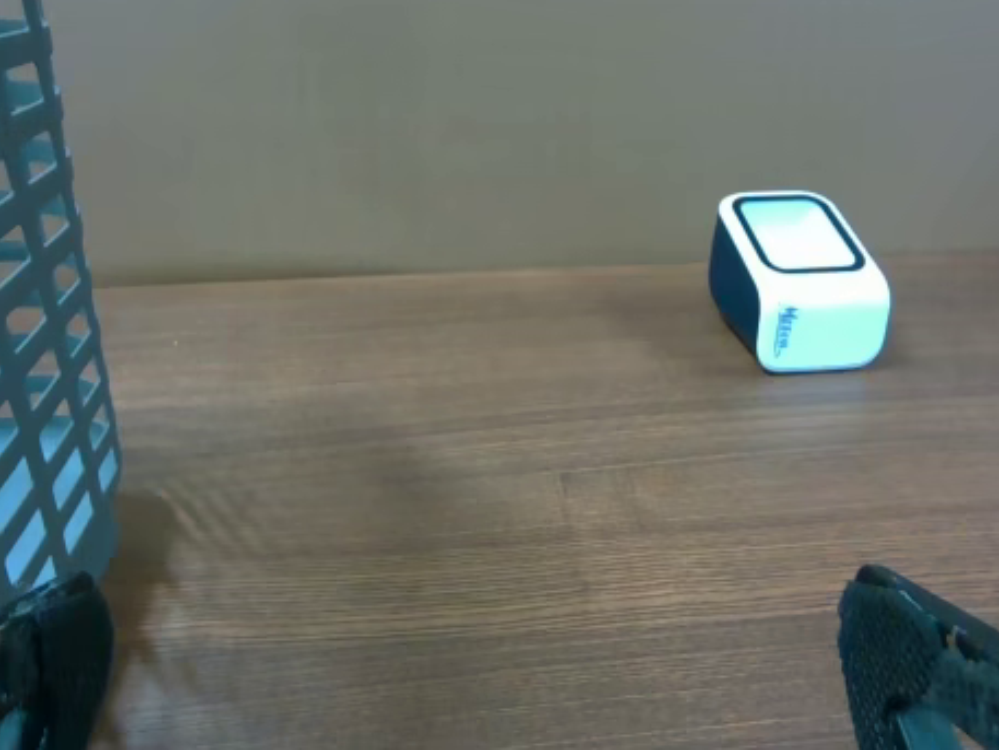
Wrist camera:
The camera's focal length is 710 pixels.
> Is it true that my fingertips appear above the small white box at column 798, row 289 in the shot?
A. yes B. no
B
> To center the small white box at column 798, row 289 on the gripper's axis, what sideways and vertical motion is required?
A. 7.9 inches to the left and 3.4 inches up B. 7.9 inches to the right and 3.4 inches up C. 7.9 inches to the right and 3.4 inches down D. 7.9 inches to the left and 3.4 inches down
C
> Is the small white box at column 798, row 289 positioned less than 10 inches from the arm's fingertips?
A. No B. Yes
A
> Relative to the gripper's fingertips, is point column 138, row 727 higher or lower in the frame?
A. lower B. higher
A
